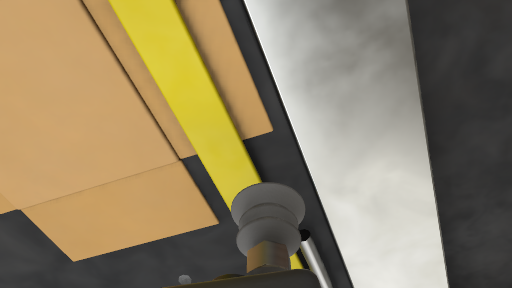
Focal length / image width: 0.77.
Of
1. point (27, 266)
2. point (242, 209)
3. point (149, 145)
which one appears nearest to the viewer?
point (242, 209)

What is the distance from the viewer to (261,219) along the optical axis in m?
0.117

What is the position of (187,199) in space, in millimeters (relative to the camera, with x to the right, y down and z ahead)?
(-48, 39, 282)

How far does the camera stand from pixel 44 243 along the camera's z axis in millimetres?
314

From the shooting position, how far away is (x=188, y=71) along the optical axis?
21.5cm

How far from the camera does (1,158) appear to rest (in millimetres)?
257

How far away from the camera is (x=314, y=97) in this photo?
23.6 centimetres

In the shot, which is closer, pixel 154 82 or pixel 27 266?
pixel 154 82

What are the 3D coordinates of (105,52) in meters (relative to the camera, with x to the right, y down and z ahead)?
(-0.081, -0.049, 0.214)

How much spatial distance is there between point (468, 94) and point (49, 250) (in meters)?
0.362

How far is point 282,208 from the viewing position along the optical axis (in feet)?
0.402

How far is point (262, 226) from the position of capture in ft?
0.385

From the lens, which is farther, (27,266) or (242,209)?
(27,266)

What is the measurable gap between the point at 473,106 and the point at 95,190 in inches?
12.02

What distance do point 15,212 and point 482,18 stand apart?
1.214 feet

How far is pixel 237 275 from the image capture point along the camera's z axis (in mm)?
69

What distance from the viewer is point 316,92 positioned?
0.234m

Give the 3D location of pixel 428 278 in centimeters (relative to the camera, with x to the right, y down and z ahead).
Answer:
(14.8, 11.5, 34.1)

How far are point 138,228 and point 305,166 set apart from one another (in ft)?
0.441

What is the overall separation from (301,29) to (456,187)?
265 millimetres

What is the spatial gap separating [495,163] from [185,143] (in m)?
0.291

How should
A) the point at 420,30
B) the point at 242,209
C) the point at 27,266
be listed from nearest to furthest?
the point at 242,209 < the point at 420,30 < the point at 27,266

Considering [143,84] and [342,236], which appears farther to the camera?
[342,236]
